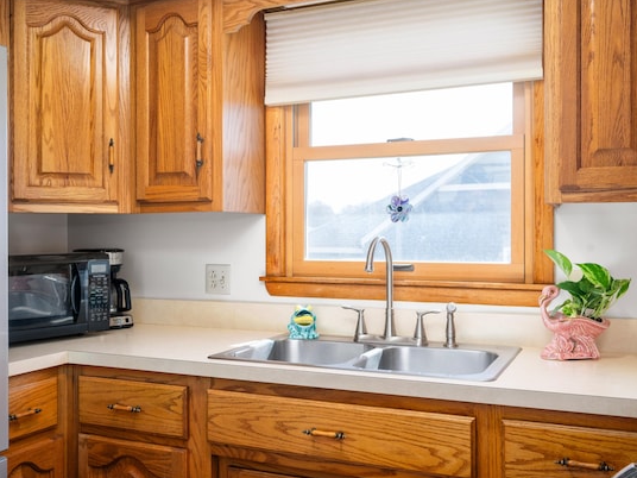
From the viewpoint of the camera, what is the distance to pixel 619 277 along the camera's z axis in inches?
81.4

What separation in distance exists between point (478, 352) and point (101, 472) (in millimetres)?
1225

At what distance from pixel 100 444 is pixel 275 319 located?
753mm

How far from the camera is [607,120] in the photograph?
69.9 inches

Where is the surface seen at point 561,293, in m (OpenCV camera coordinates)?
(0.77, 0.17, 2.15)

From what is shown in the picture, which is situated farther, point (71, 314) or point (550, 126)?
point (71, 314)

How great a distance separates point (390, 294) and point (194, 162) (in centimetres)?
81

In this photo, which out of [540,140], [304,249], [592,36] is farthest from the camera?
[304,249]

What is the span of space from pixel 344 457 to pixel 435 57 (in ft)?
4.36

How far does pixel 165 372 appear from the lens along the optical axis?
199 centimetres

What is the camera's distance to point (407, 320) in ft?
7.57

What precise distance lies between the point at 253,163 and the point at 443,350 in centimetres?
97

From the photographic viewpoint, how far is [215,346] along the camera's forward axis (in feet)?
7.16

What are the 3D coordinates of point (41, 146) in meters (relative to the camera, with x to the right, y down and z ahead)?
(-0.93, -0.31, 2.27)

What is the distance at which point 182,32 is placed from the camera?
2348 mm

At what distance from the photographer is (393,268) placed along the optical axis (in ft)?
7.81

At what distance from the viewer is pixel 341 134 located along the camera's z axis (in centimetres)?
252

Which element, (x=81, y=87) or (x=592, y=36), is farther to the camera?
(x=81, y=87)

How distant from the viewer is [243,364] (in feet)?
6.23

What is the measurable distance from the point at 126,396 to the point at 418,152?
1254 millimetres

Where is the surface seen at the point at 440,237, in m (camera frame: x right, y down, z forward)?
(0.42, -0.01, 2.35)

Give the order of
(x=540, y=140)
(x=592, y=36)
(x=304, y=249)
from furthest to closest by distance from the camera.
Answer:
(x=304, y=249) → (x=540, y=140) → (x=592, y=36)
